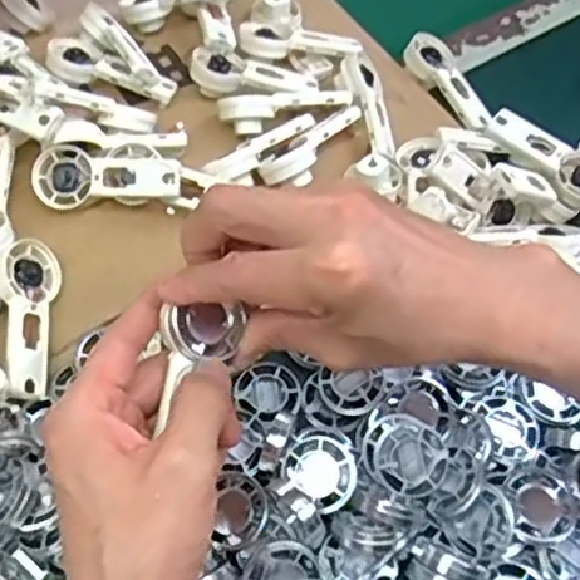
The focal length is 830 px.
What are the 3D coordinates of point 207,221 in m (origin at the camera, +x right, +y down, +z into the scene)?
(-0.036, -0.030, 0.357)

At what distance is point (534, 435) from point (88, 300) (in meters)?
0.28

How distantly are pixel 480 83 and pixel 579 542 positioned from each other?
1.228 feet

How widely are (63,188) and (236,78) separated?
151 millimetres

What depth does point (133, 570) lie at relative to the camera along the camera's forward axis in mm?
320

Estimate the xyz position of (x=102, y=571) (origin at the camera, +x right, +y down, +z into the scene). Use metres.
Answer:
(-0.072, 0.107, 0.323)

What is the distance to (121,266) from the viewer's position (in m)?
0.52

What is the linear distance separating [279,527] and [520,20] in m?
0.48

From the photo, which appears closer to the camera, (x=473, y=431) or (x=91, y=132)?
(x=473, y=431)

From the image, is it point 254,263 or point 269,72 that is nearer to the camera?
point 254,263

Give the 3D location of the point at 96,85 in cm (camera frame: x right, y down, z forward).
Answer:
(-13.9, -14.7, 58.0)

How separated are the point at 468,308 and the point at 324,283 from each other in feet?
0.21

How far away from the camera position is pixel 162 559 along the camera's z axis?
32.1 centimetres

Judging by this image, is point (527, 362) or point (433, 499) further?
point (433, 499)

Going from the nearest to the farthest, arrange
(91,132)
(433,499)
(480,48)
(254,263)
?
(254,263), (433,499), (91,132), (480,48)

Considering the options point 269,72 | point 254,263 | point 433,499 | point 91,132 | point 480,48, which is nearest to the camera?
point 254,263

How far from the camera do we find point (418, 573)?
43.4cm

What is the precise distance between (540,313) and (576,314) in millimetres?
19

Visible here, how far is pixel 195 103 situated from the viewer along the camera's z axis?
0.59 meters

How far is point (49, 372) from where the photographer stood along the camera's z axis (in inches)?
18.74

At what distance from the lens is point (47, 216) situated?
0.53 m

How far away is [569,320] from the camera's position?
36.6 cm

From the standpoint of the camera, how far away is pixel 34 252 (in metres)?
0.49
